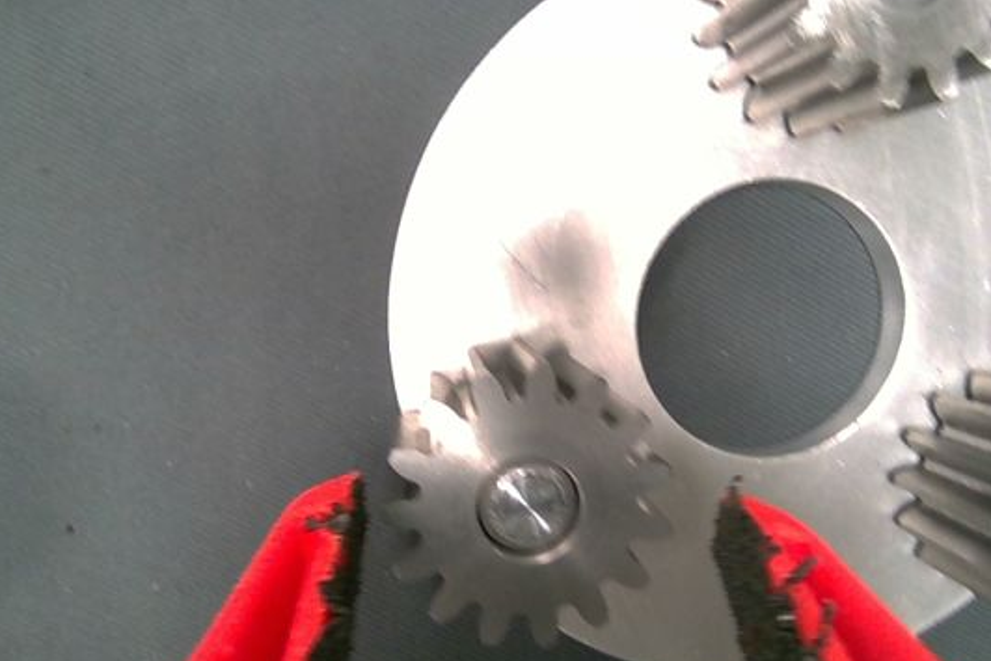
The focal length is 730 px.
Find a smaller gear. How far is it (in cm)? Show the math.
Location: (531, 470)
Edges: (529, 345), (529, 628)
Span in pixels = 628 - 345 = 283 px
Real span ~ 4.0 cm
Distance = focal length * real span / span in pixels = 730 * 4.0 / 283 = 10.3 cm
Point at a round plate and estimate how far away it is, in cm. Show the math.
Location: (585, 138)
Edges: (404, 217), (955, 385)
Span in pixels = sqrt((955 - 404)**2 + (385 - 217)**2) = 576 px
Real span ~ 11.2 cm
Distance = focal length * real span / span in pixels = 730 * 11.2 / 576 = 14.2 cm
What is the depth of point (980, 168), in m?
0.137
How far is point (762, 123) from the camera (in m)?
0.134
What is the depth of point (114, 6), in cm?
13.1
